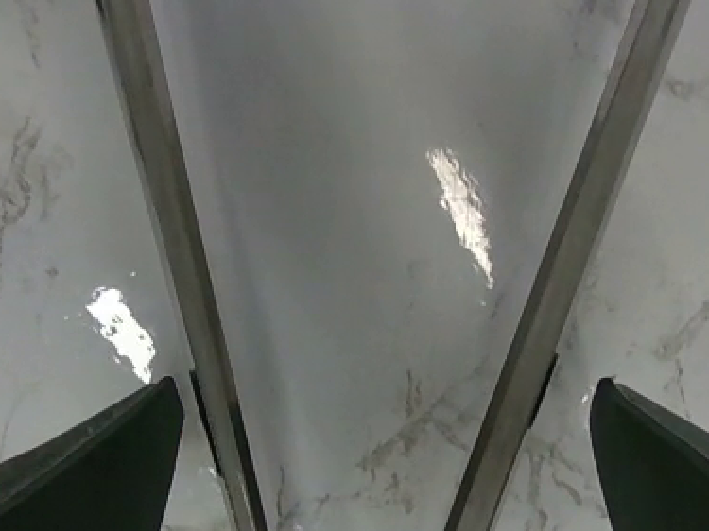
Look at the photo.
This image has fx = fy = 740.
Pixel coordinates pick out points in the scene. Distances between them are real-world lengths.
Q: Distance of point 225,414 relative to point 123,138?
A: 0.060 m
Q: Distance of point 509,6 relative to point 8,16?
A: 0.094 m
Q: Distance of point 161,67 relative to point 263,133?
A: 0.023 m
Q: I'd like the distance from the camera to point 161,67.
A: Maybe 0.144 m.
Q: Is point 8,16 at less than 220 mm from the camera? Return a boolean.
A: True
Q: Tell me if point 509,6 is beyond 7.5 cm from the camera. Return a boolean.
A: True
